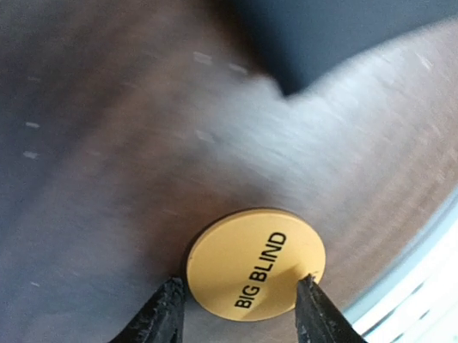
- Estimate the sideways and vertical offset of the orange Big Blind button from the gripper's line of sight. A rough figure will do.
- 2mm right and 15mm up.
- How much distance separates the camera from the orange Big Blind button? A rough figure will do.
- 89mm.
